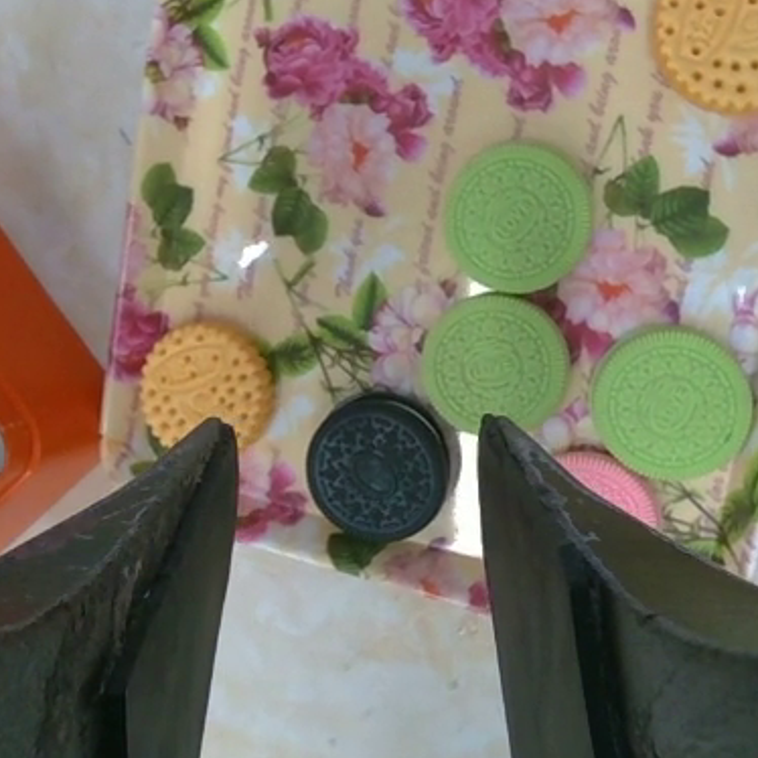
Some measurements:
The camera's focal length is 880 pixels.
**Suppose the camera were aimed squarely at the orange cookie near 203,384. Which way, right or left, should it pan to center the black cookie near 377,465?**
Right

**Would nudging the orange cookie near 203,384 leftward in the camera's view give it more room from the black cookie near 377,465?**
Yes

